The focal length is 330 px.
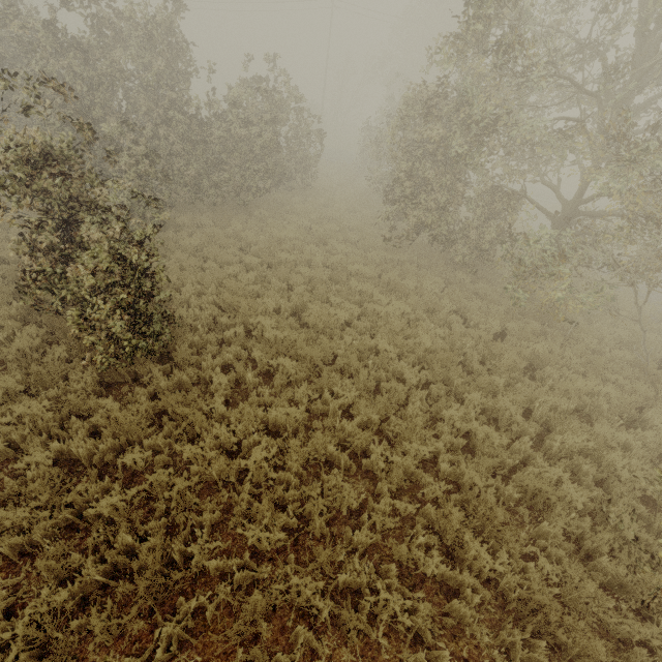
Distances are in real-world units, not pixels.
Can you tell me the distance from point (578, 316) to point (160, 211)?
545 inches

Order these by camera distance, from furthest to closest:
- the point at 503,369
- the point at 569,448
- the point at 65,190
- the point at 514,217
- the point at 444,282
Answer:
the point at 444,282 > the point at 514,217 > the point at 503,369 > the point at 569,448 > the point at 65,190

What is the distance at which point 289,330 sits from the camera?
7.69 metres

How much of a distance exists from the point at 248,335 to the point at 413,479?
4.44 m

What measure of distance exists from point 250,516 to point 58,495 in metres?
2.57

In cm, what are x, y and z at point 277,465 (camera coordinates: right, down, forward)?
(-87, 221, 541)

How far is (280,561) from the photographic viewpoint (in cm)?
415

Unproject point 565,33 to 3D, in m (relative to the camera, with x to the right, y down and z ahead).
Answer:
(6.35, -8.06, 8.98)

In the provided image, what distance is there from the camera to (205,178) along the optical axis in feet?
43.3

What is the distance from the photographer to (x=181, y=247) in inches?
418

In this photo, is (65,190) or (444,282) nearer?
(65,190)

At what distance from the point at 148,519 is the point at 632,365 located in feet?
37.2

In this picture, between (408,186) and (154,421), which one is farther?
(408,186)

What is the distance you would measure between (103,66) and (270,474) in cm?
1314

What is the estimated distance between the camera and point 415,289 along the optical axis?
1071 centimetres

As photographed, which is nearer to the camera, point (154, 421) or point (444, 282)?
point (154, 421)

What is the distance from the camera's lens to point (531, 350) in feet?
26.9

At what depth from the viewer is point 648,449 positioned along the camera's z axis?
6469 millimetres

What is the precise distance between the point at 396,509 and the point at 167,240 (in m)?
10.2

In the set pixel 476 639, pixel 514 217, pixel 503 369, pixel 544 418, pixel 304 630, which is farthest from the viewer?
pixel 514 217

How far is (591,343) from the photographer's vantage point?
29.2ft

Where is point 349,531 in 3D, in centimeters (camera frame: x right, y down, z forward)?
(24, 267, 442)

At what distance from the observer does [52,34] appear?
1084cm
